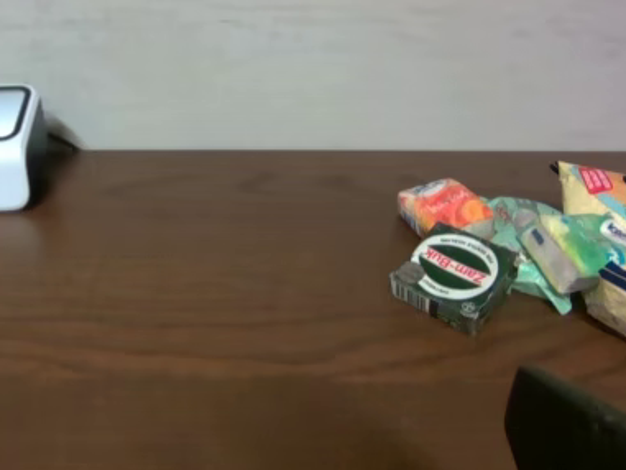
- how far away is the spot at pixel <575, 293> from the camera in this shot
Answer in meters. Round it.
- about 0.42 m
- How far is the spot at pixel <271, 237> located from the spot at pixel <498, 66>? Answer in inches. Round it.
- about 13 in
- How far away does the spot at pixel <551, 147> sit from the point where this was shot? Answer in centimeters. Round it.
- about 67 cm
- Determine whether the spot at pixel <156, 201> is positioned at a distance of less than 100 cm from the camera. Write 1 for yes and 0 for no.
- 1
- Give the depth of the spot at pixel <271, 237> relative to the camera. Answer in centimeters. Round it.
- about 46 cm
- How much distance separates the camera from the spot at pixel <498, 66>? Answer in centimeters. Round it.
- about 61 cm
